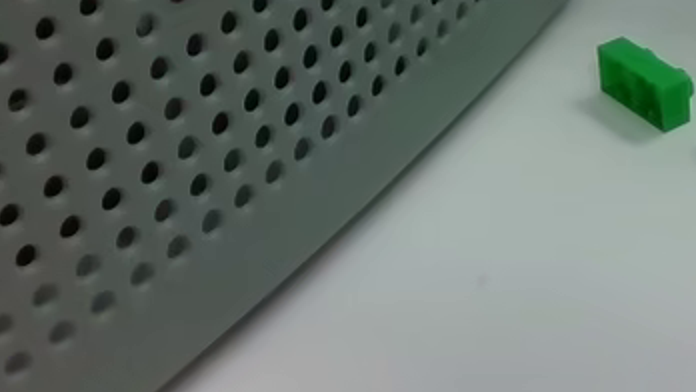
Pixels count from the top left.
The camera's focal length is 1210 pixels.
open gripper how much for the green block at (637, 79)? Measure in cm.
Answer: 1.8 centimetres
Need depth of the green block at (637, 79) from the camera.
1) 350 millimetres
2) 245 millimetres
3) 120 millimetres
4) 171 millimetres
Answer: 1)
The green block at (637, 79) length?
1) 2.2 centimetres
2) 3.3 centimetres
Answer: 2)
